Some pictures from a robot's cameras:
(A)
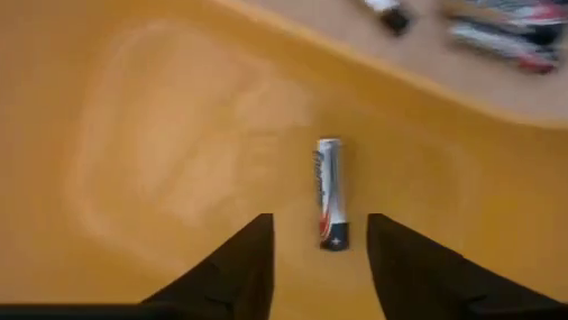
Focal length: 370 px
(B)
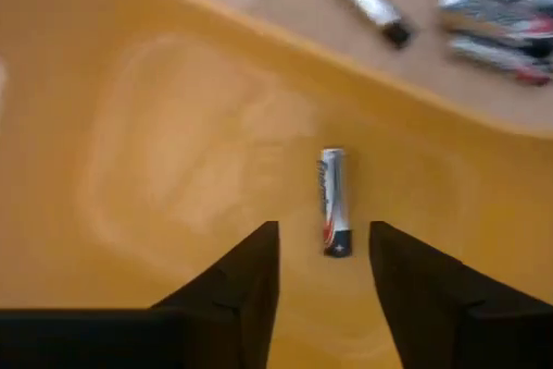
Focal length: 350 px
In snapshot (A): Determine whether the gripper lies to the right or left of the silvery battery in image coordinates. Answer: Left
